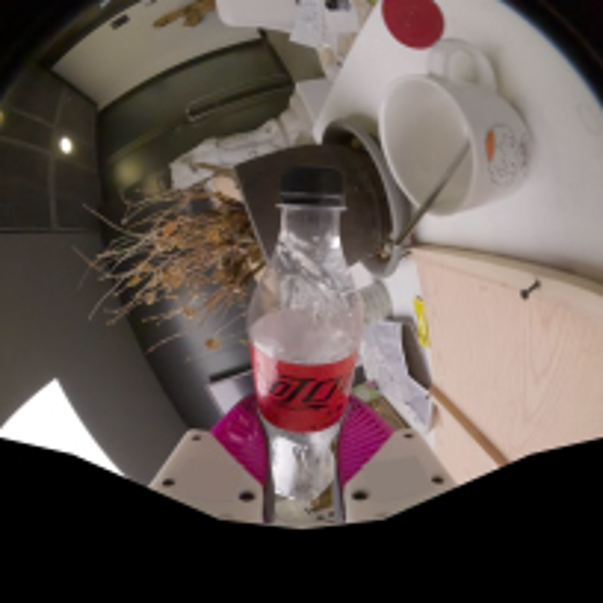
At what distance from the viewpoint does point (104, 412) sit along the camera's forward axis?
5.004 ft

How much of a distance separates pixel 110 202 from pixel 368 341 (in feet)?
9.928

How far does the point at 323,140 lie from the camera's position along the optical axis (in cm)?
36.8

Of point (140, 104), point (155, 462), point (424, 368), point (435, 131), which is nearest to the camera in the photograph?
point (435, 131)

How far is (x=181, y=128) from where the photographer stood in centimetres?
224.1

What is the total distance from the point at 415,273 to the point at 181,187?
2.043m

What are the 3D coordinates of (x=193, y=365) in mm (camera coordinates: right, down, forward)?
(-1154, 686, 2544)

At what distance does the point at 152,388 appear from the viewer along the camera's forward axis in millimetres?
2345

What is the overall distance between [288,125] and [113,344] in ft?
8.350

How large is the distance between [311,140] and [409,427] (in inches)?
34.23

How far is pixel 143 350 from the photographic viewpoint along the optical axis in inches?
96.91

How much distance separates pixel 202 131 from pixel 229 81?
0.810 metres

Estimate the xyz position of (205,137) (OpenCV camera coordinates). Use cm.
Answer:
(-108.3, -182.6, 231.1)

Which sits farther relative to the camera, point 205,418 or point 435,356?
point 205,418

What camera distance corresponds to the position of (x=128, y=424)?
1.741m

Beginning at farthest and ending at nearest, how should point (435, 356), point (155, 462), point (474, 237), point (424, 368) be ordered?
1. point (155, 462)
2. point (424, 368)
3. point (435, 356)
4. point (474, 237)

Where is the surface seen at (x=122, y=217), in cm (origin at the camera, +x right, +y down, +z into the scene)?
(-197.8, -91.2, 222.4)

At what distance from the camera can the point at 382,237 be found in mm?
360

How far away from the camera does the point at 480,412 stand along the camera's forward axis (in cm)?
27.1

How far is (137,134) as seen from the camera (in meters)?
2.149

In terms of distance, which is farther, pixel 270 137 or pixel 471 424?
pixel 270 137

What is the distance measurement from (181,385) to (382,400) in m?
2.443

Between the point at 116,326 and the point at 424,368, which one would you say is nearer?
the point at 424,368
